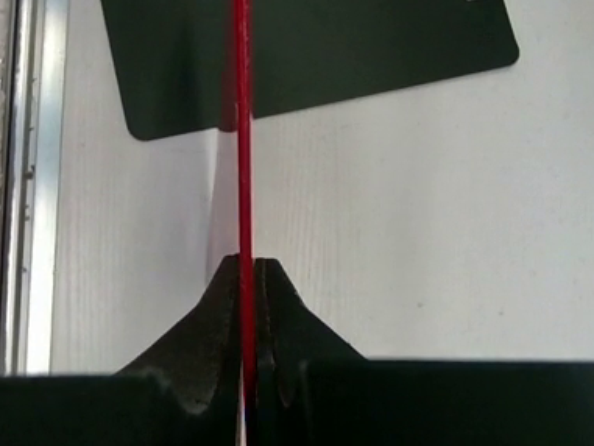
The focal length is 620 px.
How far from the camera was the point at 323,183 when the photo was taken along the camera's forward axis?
18.08 inches

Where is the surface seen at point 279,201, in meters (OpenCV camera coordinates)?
(-0.013, -0.016, 0.454)

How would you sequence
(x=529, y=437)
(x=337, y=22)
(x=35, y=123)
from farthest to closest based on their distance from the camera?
(x=337, y=22) > (x=35, y=123) > (x=529, y=437)

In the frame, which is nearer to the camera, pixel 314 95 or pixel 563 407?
pixel 563 407

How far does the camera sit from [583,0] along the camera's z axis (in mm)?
497

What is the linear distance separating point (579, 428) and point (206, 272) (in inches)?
16.48

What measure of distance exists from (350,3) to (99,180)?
0.231 metres

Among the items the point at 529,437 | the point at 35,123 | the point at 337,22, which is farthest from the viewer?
the point at 337,22

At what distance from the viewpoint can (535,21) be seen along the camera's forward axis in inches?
19.28

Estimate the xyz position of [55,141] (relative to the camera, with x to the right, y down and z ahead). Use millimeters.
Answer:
(-174, -59, 427)

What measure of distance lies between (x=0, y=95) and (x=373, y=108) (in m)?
0.272

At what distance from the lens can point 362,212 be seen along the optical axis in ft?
1.523

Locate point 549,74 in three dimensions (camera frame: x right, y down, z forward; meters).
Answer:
(0.200, -0.118, 0.491)

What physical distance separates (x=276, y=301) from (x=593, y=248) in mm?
449

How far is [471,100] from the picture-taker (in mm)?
480

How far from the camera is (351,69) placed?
18.23 inches

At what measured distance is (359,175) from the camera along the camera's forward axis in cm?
46.4

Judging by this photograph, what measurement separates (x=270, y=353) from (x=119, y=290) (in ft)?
1.205

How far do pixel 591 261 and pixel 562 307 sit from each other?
0.044 m

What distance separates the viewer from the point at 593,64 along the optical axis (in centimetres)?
49.8

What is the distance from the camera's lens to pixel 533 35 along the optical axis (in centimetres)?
48.9

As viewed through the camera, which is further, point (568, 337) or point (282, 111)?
point (568, 337)

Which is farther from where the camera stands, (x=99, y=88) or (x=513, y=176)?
(x=513, y=176)
